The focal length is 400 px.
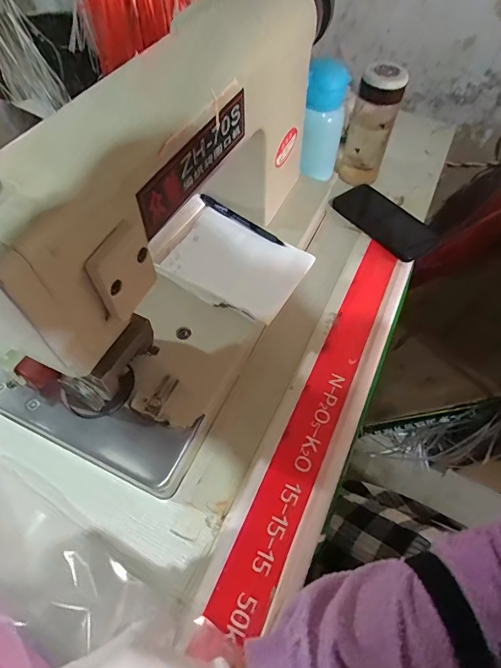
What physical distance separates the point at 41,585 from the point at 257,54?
64.1 cm

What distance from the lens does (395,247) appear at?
972mm

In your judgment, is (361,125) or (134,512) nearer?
(134,512)

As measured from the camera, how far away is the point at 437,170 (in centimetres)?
72.9

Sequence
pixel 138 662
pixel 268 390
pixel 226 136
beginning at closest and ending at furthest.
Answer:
pixel 138 662
pixel 226 136
pixel 268 390

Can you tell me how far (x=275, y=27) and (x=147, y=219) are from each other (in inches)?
13.76

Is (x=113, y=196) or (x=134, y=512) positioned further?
(x=134, y=512)

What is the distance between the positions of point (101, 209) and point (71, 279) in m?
0.048

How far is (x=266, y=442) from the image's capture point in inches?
17.61

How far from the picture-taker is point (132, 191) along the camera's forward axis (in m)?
0.277

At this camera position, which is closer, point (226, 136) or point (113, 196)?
point (113, 196)

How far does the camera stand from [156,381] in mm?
432

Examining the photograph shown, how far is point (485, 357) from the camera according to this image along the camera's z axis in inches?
38.95

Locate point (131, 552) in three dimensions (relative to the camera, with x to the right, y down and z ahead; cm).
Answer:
(-11.6, 21.3, 39.2)

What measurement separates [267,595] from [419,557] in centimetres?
15.2

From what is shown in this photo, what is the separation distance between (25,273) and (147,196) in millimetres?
112

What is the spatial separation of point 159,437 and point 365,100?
54.9 centimetres

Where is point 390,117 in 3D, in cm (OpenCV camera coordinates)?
(20.9, -32.3, 59.9)

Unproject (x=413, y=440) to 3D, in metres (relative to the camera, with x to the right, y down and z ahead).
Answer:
(0.452, 0.295, 1.114)

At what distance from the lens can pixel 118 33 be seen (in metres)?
0.840

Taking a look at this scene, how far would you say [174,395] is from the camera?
1.391ft

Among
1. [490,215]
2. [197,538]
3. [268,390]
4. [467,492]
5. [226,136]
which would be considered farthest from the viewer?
[467,492]

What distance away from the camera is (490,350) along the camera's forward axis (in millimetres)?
973
